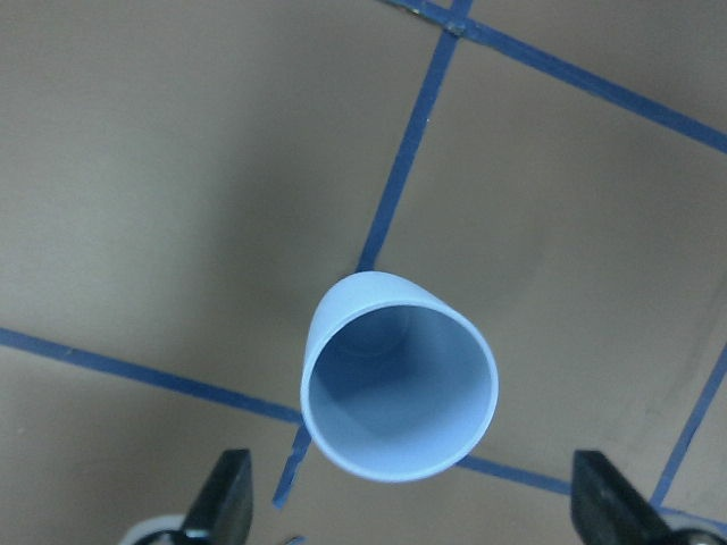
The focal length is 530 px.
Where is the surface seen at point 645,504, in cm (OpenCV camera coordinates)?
(6.1, 5.1, 11.5)

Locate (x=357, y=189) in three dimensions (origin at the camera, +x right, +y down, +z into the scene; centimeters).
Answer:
(-0.5, -4.7, 29.1)

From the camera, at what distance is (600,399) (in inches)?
13.24

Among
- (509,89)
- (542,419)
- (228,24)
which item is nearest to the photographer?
(228,24)

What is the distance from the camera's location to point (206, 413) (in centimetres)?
31.0

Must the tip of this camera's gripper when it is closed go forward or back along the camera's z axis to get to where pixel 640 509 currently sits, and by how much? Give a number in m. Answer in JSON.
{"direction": "back", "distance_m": 0.047}

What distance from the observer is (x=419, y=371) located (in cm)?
27.8

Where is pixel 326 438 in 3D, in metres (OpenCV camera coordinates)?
(-0.016, 0.065, 0.209)

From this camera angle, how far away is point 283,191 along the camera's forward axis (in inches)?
11.29

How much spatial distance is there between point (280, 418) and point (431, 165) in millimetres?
173

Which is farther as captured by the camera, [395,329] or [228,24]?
[395,329]

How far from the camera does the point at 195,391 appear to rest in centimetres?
30.6

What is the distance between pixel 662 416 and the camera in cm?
34.4

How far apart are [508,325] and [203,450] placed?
0.648ft

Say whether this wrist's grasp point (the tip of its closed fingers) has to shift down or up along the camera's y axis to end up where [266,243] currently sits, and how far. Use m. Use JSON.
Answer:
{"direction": "up", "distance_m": 0.075}

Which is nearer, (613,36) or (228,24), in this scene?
(228,24)

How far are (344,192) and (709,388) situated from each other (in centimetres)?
27.0

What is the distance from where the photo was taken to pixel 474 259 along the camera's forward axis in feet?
1.01

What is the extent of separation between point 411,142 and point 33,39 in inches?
7.71

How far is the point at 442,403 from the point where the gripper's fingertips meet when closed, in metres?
0.09

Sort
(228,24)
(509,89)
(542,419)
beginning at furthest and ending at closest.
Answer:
(542,419), (509,89), (228,24)

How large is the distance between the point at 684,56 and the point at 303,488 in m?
0.34

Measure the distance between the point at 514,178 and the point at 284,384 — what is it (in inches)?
7.02

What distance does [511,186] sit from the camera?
300 millimetres

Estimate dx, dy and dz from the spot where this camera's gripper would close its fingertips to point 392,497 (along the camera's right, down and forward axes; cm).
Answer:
(0.4, 8.5, 17.6)

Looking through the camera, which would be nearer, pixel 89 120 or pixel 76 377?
pixel 89 120

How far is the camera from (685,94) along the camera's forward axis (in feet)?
0.98
